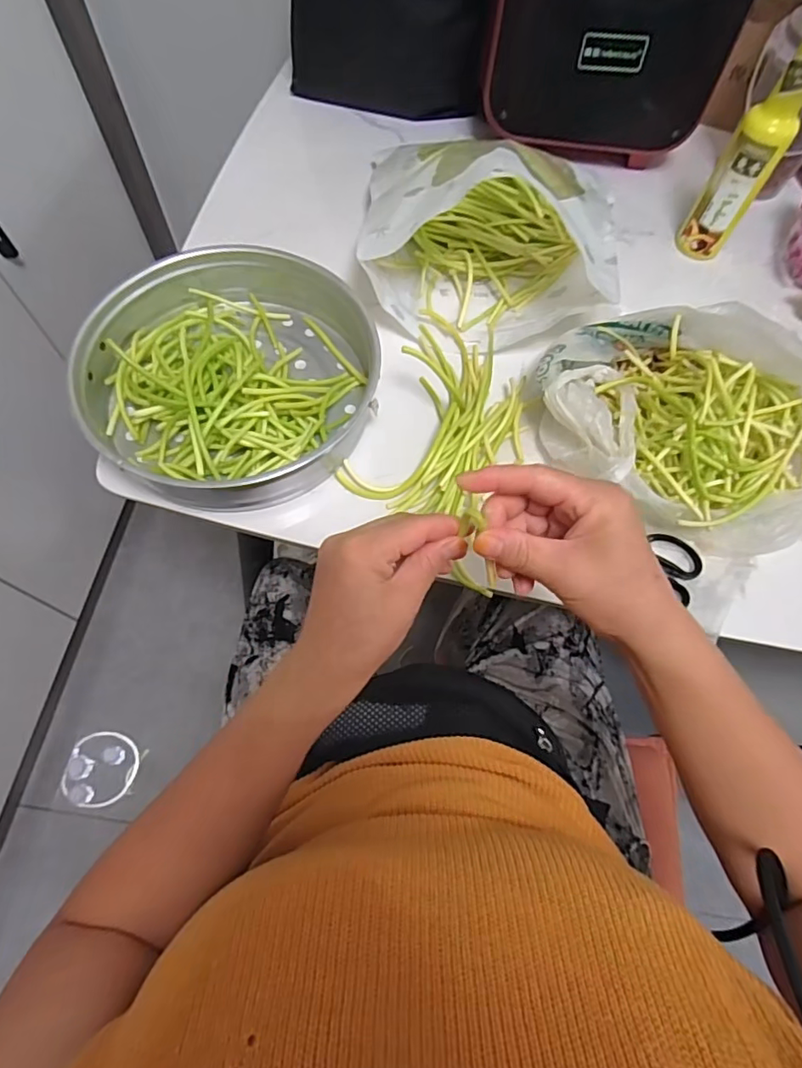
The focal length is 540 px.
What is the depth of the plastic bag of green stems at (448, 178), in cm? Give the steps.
Edge pixels: (355, 246), (616, 244)
Real size ≈ 26.9 cm
Apparent size = √((616 - 355)² + (246 - 244)²) = 261 px
Depth = focal length · real size / apparent size = 540 · 26.9 / 261 = 55.7 cm
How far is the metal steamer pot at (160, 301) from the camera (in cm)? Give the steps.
Edge pixels: (68, 377), (380, 377)
Real size ≈ 29.1 cm
Apparent size = 380 - 68 = 312 px
Depth = focal length · real size / apparent size = 540 · 29.1 / 312 = 50.4 cm
